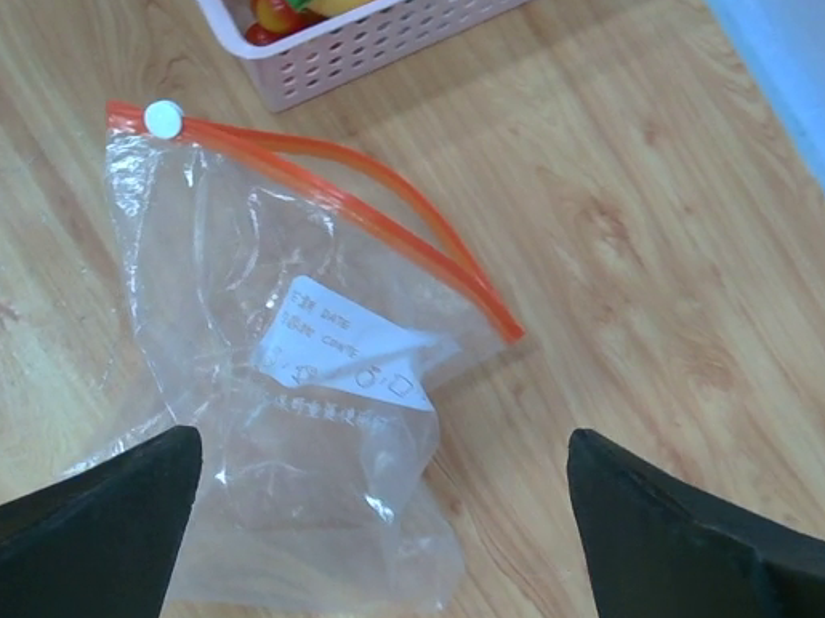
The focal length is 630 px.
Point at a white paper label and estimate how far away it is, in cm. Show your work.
Pixel: (322, 341)
Edges: (275, 321), (422, 388)
Span in the image = √((422 - 275)² + (388 - 321)²) = 162 px
Real span ≈ 7.8 cm
Distance = focal length · real span / span in the image = 630 · 7.8 / 162 = 30.3 cm
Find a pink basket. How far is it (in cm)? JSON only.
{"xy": [334, 53], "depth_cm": 34.6}
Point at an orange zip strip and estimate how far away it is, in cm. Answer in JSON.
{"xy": [255, 149], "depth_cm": 27.5}
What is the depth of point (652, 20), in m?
0.426
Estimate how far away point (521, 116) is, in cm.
41.1
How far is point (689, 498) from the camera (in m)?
0.100
